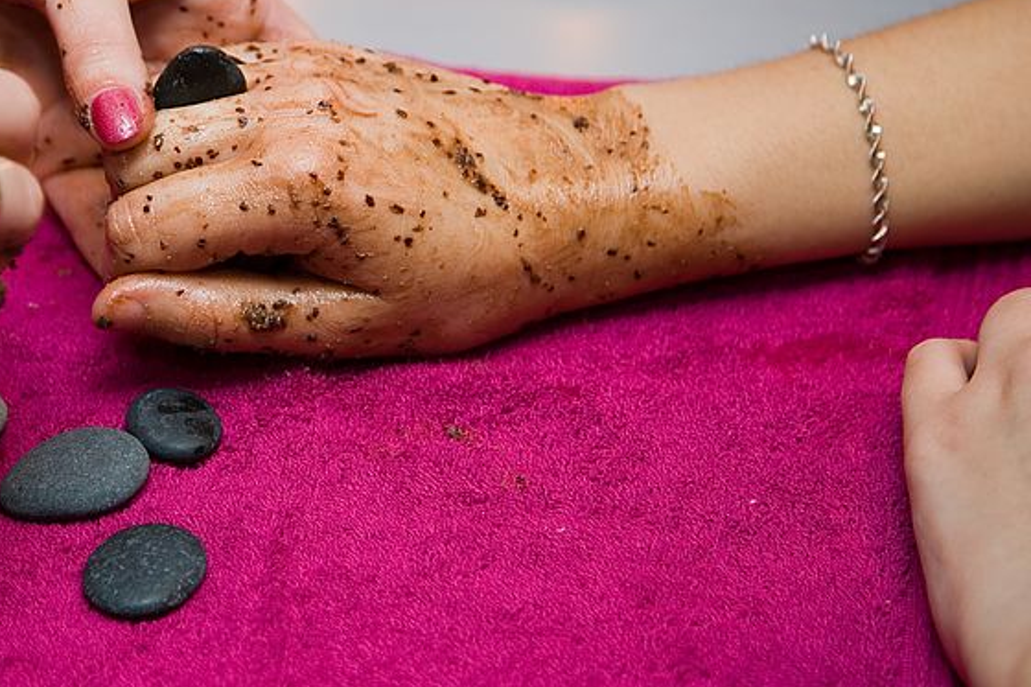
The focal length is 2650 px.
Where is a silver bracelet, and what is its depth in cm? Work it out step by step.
Pixel: (871, 144)
Endpoints: (838, 39), (884, 253)
Apparent size = sqrt((884 - 838)**2 + (253 - 39)**2) = 219 px
Actual size ~ 5.3 cm
Distance from the camera = focal length * actual size / apparent size = 2650 * 5.3 / 219 = 64.1 cm
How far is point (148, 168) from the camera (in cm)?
61.1
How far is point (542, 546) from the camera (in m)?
0.586
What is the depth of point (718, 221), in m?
0.642
